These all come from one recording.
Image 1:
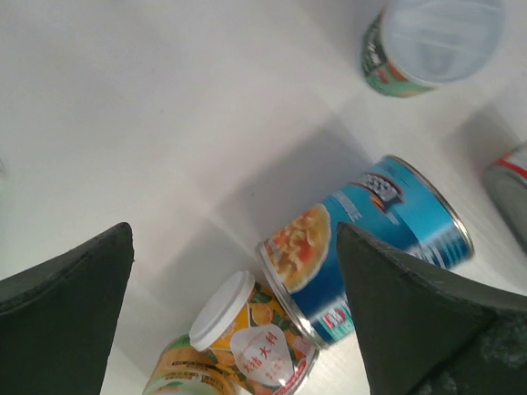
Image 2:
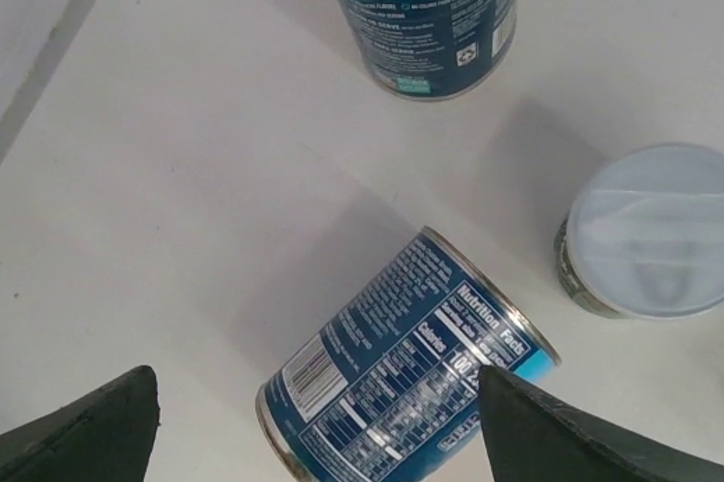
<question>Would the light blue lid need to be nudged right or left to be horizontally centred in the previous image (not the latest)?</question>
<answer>left</answer>
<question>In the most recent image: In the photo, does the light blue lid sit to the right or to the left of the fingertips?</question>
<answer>right</answer>
